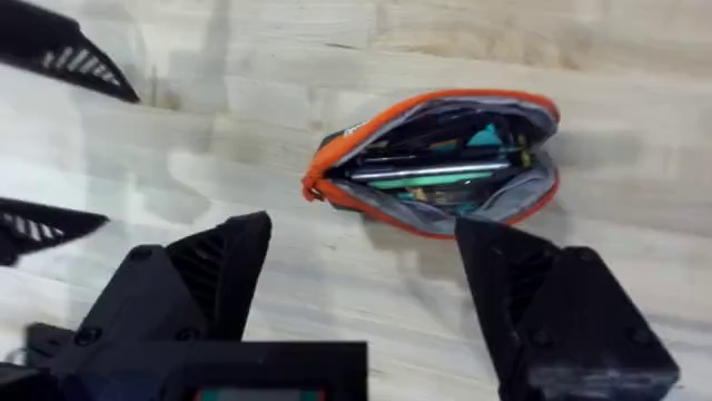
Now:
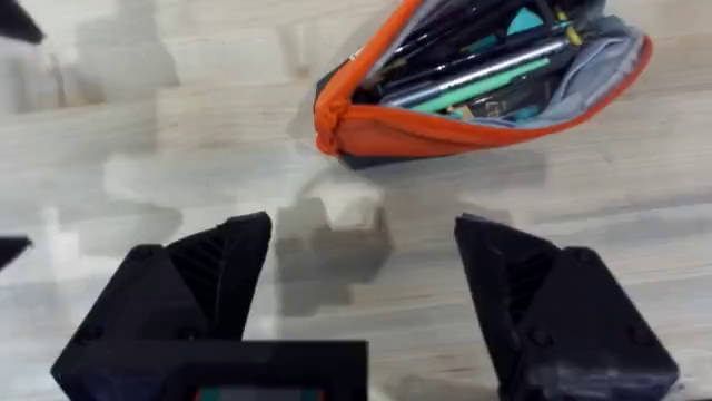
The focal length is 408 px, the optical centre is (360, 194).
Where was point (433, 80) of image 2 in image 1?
[397, 167]
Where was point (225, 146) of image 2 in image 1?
[251, 164]
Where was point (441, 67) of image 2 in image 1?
[411, 156]
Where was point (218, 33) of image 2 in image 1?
[266, 81]
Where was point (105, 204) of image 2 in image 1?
[165, 180]
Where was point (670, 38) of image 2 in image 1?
[610, 176]
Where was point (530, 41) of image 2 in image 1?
[482, 155]
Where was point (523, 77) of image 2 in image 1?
[467, 181]
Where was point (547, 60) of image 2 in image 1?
[489, 174]
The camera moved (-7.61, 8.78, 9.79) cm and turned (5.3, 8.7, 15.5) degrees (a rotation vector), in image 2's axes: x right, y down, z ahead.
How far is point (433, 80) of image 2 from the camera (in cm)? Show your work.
Same point in image 1: (397, 167)
Lens distortion: small
Corrected for the turn = (397, 167) rotated by (-5.3, -8.7, -15.5) degrees = (332, 204)
Shift in y = 204 - 80 = 124 px
Pixels from centre = 204 - 194 = 10 px
Depth = (focal length × move down - pixels from centre × move ahead) / shift = (408 × 8.78 - 10 × 9.79) / 124 = (3582.24 - 97.9) / 124 = 3484.34 / 124 = 28.1 cm
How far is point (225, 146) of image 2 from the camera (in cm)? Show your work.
Same point in image 1: (251, 164)
Lens distortion: small
Corrected for the turn = (251, 164) rotated by (-5.3, -8.7, -15.5) degrees = (183, 241)
Shift in y = 241 - 146 = 95 px
Pixels from centre = 241 - 194 = 47 px
Depth = (focal length × move down - pixels from centre × move ahead) / shift = (408 × 8.78 - 47 × 9.79) / 95 = (3582.24 - 460.13) / 95 = 3122.11 / 95 = 32.9 cm
